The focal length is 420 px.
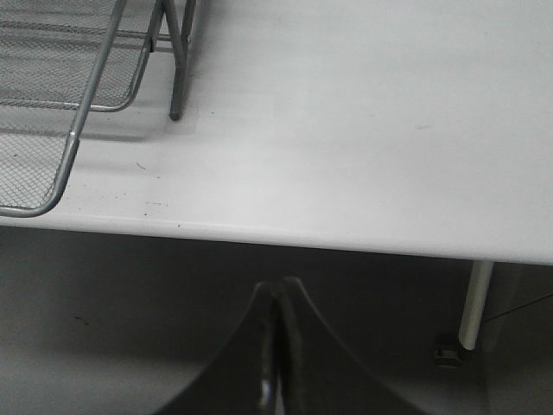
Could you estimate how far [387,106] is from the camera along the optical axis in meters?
0.427

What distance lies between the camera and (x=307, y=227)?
1.220 feet

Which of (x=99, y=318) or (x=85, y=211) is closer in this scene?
(x=85, y=211)

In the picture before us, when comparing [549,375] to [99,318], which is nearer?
[549,375]

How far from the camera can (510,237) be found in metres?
0.368

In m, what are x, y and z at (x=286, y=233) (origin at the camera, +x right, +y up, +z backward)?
(0.011, -0.032, -0.370)

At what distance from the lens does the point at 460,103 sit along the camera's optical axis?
0.429 m

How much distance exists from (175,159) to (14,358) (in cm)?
92.9

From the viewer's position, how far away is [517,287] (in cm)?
71.6

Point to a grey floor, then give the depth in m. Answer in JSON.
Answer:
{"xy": [104, 346], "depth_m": 1.037}

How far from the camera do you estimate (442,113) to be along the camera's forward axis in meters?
0.423

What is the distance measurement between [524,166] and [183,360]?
0.868m

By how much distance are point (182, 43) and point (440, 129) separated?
0.266 m

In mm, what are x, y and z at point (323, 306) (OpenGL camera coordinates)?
(119, -262, -1024)

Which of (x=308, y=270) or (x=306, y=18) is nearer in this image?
(x=306, y=18)

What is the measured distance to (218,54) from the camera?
0.455m

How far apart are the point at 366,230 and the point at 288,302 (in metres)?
0.284

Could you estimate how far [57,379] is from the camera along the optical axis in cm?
101.0
